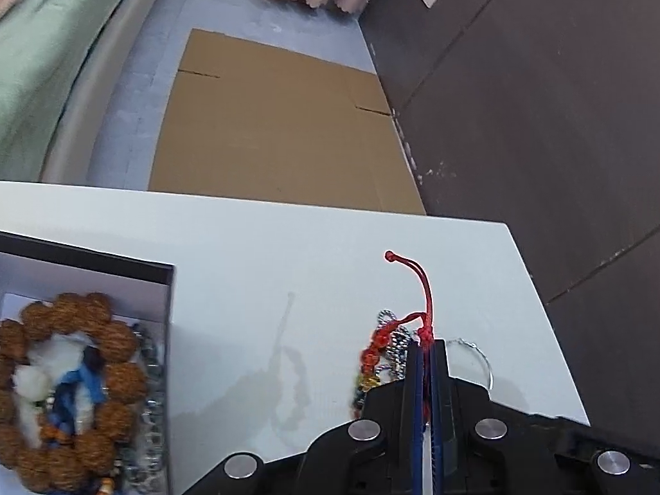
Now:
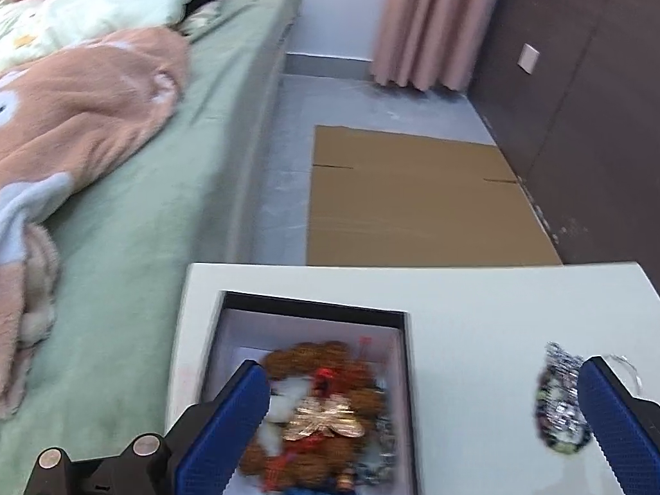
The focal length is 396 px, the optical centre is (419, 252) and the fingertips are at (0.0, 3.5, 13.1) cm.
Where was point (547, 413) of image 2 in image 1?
[366, 404]
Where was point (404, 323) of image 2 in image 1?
[171, 279]
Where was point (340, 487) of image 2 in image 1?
out of view
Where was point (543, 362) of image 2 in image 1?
[371, 336]
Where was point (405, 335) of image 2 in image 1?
[170, 295]
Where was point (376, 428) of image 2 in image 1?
[140, 416]
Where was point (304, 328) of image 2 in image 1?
[65, 275]
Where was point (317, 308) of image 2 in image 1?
[75, 254]
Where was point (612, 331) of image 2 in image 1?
[466, 304]
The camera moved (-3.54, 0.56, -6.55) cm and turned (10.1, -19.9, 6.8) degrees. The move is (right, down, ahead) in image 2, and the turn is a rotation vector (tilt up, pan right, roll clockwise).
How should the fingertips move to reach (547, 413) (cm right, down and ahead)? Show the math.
Same point in image 1: (366, 404)
Lens distortion: too large to triangulate
Estimated depth: about 25.6 cm
Right of the camera: about 9.1 cm
Down from the camera: about 11.5 cm
From the fingertips = (right, down, depth) - fingertips = (9.1, 11.5, 25.6) - (0.0, 3.5, 13.1) = (9.1, 8.0, 12.5) cm
Between the fingers? no
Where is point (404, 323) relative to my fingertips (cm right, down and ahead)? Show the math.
Same point in image 1: (171, 279)
Lens distortion: too large to triangulate
Estimated depth: about 21.6 cm
Right of the camera = (x - centre x) * depth / focal length = (404 - 419) * 21.6 / 396 = -0.8 cm
Down from the camera = (y - centre y) * depth / focal length = (323 - 252) * 21.6 / 396 = 3.9 cm
From the fingertips = (right, down, depth) - fingertips = (-0.8, 3.9, 21.6) - (0.0, 3.5, 13.1) = (-0.8, 0.4, 8.5) cm
Between the fingers? no
